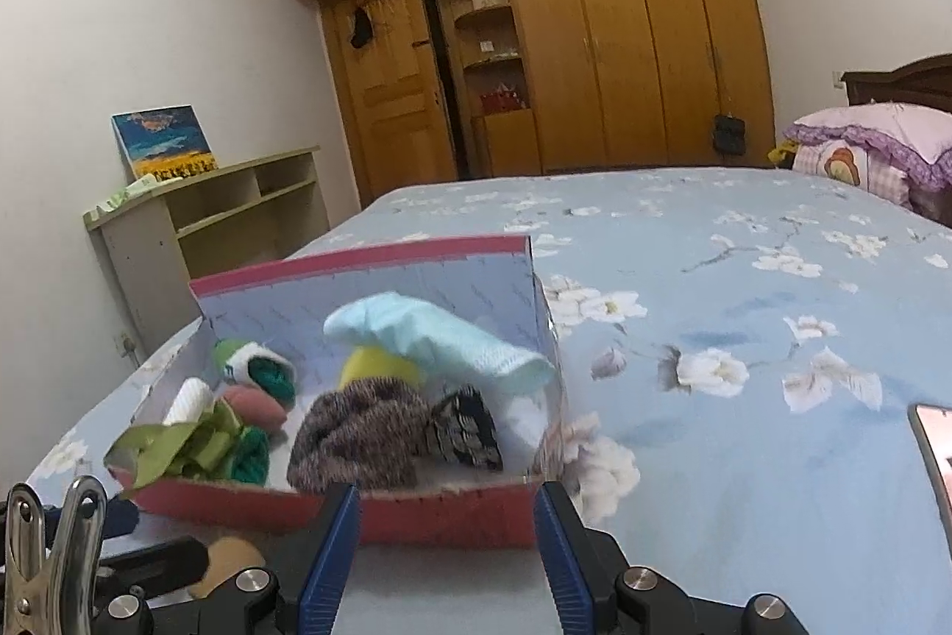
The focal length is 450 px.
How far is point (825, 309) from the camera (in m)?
0.329
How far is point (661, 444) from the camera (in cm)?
22.8
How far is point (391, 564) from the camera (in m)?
0.208
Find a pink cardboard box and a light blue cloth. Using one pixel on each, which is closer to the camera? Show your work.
Pink cardboard box: pixel (275, 305), depth: about 33.4 cm
Light blue cloth: pixel (410, 329), depth: about 22.8 cm
Comparison: 22.8 < 33.4
Closer to the camera: light blue cloth
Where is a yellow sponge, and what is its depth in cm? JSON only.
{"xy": [369, 362], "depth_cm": 27.7}
